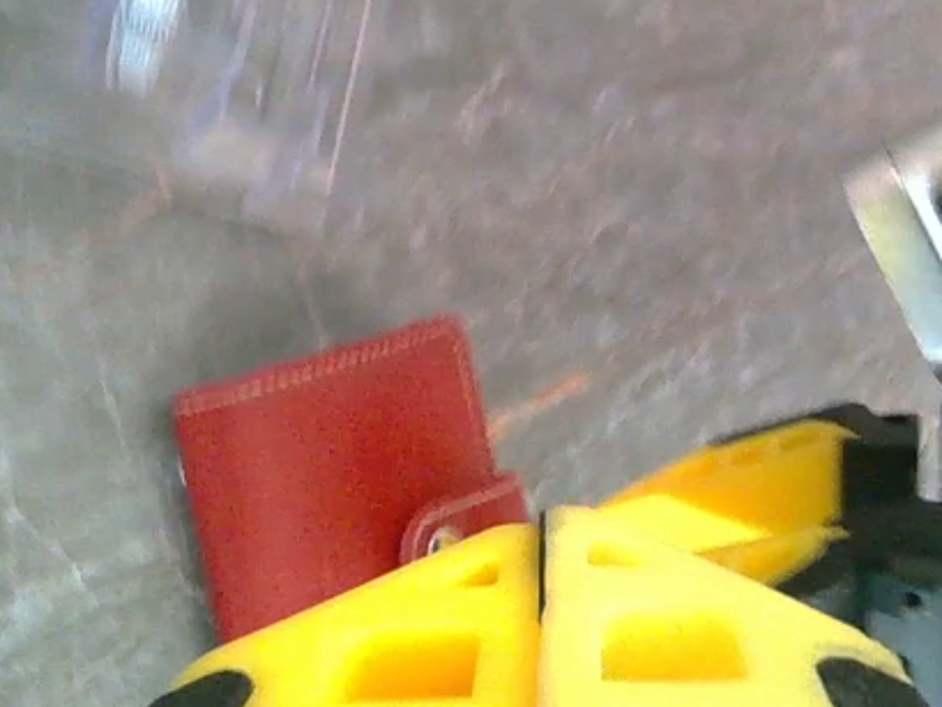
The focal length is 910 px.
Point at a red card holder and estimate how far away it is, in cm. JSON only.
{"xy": [328, 464], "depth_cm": 20.7}
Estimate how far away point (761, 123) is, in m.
0.365
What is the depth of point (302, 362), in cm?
21.1
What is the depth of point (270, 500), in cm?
19.7
